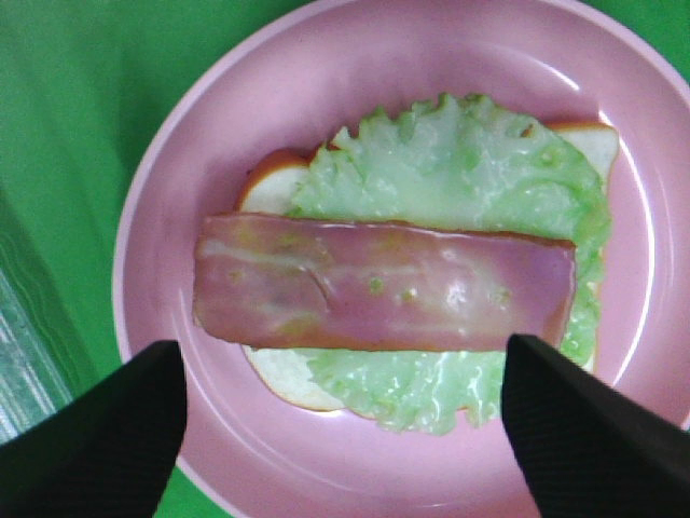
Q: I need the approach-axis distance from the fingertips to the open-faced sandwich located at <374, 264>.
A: Around 5.6 cm.
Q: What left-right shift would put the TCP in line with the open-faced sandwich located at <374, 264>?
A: 1.1 cm to the right.
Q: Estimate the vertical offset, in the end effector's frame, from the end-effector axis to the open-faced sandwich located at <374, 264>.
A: 0.2 cm up.
